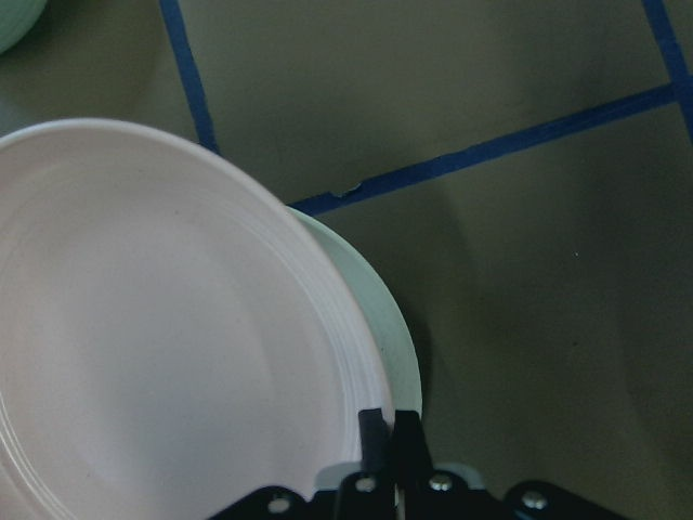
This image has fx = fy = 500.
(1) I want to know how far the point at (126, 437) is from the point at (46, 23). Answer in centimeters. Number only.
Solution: 22.2
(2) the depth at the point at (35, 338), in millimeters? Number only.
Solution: 200
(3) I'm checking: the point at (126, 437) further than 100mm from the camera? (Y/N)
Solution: Y
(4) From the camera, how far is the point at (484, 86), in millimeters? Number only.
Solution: 259
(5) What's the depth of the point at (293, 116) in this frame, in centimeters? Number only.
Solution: 26.4
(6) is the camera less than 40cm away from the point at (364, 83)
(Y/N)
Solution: Y
